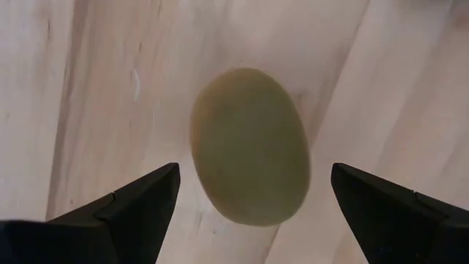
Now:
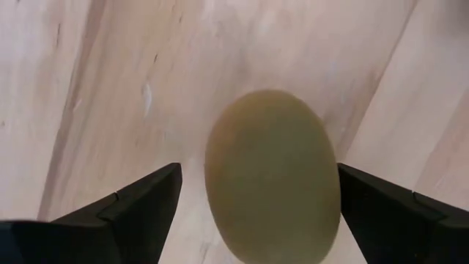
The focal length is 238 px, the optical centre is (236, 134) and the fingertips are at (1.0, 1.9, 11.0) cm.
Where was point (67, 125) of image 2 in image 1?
[66, 114]
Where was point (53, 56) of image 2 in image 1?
[46, 51]
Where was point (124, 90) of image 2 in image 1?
[114, 77]
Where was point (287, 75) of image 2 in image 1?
[262, 53]
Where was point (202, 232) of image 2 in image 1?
[196, 202]
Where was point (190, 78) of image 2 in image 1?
[173, 62]
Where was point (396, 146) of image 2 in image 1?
[365, 113]
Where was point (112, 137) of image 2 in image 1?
[107, 122]
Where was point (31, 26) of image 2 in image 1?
[23, 24]
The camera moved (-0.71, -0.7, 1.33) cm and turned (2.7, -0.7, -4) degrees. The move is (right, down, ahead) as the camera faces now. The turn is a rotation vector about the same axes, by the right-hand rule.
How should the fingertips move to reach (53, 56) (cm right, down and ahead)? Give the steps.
Same point in image 1: (46, 51)
Lens distortion: small
Corrected for the turn = (46, 51) rotated by (-2.7, 0.7, 4) degrees = (59, 52)
Shift in x = 59 - 53 = 6 px, too small to triangulate
Estimated depth ≈ 10.4 cm
Right of the camera = (x - centre x) · depth / focal length = (53 - 236) · 10.4 / 238 = -8.0 cm
Down from the camera = (y - centre y) · depth / focal length = (56 - 134) · 10.4 / 238 = -3.4 cm
From the fingertips = (right, down, depth) - fingertips = (-8.0, -3.4, 10.4) - (1.0, 1.9, 11.0) = (-9.0, -5.3, -0.6) cm
Would closing now pinch that exact spot? no
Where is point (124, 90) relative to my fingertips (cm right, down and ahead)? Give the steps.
Same point in image 1: (114, 77)
Lens distortion: small
Corrected for the turn = (114, 77) rotated by (-2.7, 0.7, 4) degrees = (123, 81)
Shift in y = 81 - 90 = -9 px, too small to triangulate
Estimated depth ≈ 11.0 cm
Right of the camera = (x - centre x) · depth / focal length = (124 - 236) · 11.0 / 238 = -5.2 cm
Down from the camera = (y - centre y) · depth / focal length = (90 - 134) · 11.0 / 238 = -2.0 cm
From the fingertips = (right, down, depth) - fingertips = (-5.2, -2.0, 11.0) - (1.0, 1.9, 11.0) = (-6.2, -3.9, 0.0) cm
Would closing now pinch that exact spot? no
